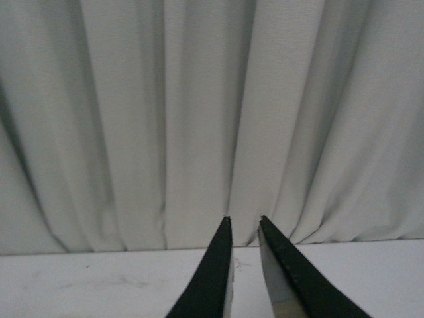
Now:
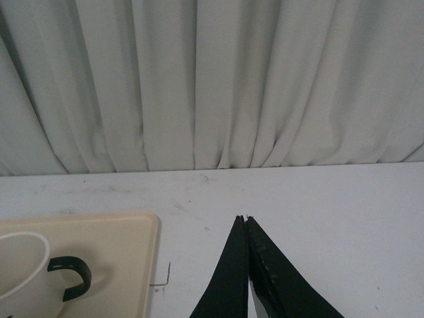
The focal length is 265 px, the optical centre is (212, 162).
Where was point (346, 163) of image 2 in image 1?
[397, 238]
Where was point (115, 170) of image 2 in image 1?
[126, 249]
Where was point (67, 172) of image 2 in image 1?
[67, 251]
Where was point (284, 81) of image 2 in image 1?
[344, 158]
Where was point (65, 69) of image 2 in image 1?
[73, 145]
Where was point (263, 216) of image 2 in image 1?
out of view
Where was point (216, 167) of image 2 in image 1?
[248, 245]
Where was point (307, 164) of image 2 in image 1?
[352, 240]
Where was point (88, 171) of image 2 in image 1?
[93, 251]
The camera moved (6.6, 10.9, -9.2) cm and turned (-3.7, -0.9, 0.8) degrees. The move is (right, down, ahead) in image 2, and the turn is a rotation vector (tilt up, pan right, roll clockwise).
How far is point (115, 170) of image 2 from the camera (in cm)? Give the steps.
Same point in image 1: (126, 249)
Lens distortion: small
With the camera's turn undone = (126, 249) rotated by (3.7, 0.9, -0.8) degrees = (133, 231)
Parallax in y = 231 - 170 = 61 px
Pixels from centre = 231 - 162 = 69 px
Depth = (focal length * move down - pixels from centre * move ahead) / parallax = (265 * 10.9 - 69 * (-9.2)) / 61 = (2888.5 - (-634.8)) / 61 = 3523.3 / 61 = 57.8 cm
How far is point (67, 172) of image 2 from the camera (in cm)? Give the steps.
Same point in image 1: (67, 251)
Lens distortion: small
With the camera's turn undone = (67, 251) rotated by (3.7, 0.9, -0.8) degrees = (76, 234)
Parallax in y = 234 - 172 = 62 px
Pixels from centre = 234 - 162 = 72 px
Depth = (focal length * move down - pixels from centre * move ahead) / parallax = (265 * 10.9 - 72 * (-9.2)) / 62 = (2888.5 - (-662.4)) / 62 = 3550.9 / 62 = 57.3 cm
